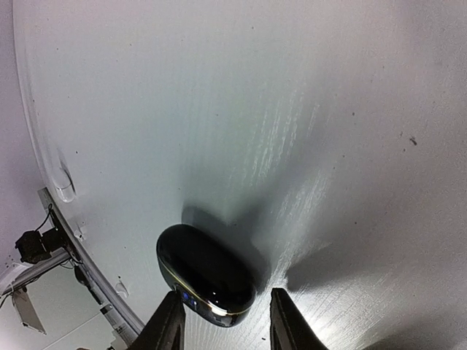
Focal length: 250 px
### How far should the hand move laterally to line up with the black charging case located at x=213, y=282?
5 mm to the left

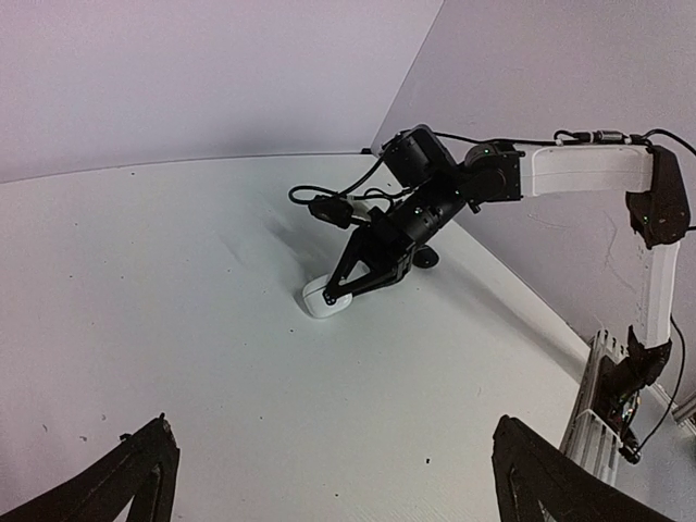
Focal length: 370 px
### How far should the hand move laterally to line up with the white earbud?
30 mm to the left

